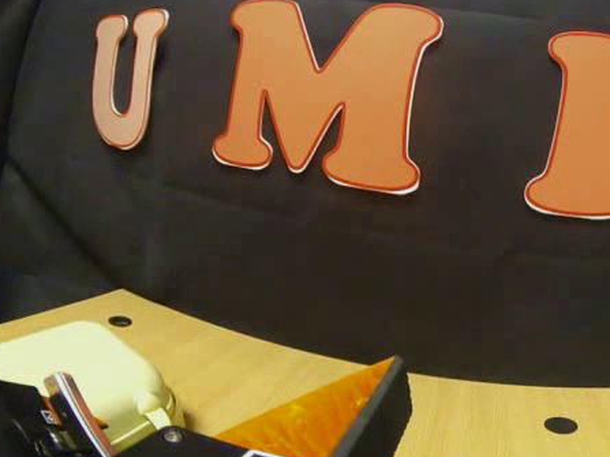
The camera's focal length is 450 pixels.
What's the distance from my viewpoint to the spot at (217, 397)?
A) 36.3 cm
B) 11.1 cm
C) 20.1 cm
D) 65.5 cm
D
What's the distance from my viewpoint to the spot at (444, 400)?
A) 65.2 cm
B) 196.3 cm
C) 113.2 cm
A
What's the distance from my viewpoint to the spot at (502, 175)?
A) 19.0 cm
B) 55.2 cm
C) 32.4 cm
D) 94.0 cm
B
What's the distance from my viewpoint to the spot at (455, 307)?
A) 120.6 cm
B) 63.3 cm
B
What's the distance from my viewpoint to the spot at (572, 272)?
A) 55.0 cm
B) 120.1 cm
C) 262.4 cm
A
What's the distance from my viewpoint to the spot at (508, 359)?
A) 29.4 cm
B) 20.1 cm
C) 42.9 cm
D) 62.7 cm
D
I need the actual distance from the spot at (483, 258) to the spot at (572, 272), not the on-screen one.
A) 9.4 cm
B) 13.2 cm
B
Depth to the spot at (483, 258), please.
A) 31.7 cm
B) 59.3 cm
B
